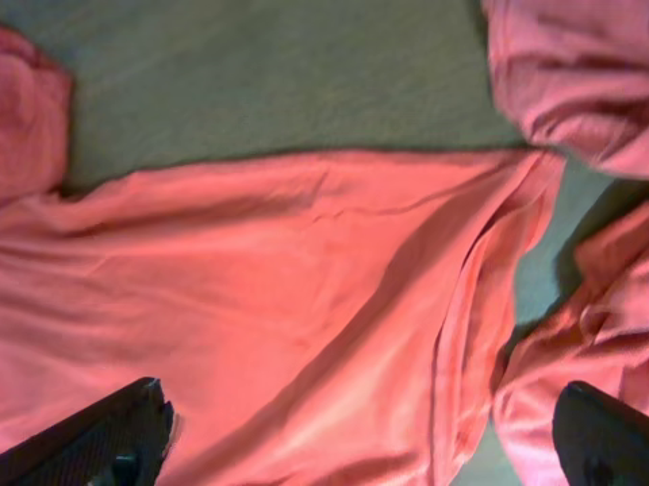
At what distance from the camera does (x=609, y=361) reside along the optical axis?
10.30 inches

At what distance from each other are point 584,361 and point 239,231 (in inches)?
10.20

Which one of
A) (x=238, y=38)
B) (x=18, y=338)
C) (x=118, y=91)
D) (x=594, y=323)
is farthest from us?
(x=18, y=338)

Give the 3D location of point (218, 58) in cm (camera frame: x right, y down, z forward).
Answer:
(-7.7, -13.5, 32.6)

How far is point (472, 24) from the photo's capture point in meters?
0.272

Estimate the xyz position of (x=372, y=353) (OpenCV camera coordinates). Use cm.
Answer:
(3.7, 8.3, 33.0)

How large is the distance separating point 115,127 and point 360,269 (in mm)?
224

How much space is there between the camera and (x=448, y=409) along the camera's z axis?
0.320m

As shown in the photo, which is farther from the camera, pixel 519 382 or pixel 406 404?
pixel 406 404

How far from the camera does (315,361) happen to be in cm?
34.5

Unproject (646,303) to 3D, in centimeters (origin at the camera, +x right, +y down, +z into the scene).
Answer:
(18.9, 3.5, 24.0)

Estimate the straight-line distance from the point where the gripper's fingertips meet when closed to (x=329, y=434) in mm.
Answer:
285

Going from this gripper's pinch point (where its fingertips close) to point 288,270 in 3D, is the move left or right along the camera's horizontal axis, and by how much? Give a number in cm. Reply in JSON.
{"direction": "left", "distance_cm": 3.4}

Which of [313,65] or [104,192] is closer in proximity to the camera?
[313,65]

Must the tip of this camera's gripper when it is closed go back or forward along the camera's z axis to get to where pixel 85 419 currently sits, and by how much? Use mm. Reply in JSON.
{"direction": "back", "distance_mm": 20}

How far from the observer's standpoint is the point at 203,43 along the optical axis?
0.327 m

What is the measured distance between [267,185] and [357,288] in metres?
0.102

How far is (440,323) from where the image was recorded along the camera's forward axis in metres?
0.311

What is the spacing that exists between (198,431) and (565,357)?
11.94 inches

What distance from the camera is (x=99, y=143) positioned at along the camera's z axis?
36.7 cm

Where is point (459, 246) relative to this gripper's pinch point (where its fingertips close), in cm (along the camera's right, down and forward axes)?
(8.6, -3.2, 20.3)

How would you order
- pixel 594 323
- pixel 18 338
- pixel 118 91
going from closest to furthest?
pixel 594 323, pixel 118 91, pixel 18 338

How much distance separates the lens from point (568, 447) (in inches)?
3.38

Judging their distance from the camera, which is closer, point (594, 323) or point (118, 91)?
point (594, 323)

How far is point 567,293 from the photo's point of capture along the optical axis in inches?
11.19

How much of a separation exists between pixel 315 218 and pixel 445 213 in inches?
3.69

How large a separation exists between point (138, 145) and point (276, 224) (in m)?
0.129
